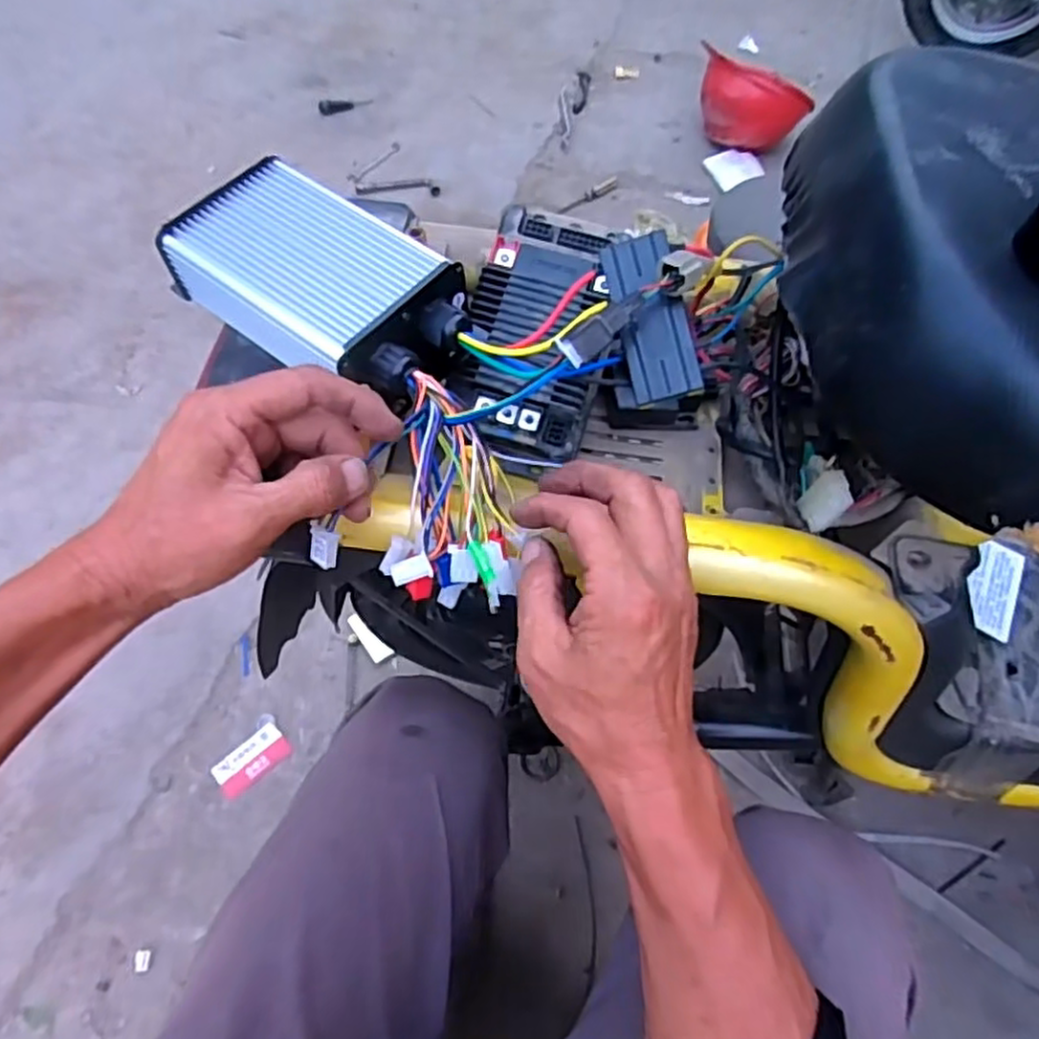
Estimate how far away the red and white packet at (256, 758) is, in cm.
90.7
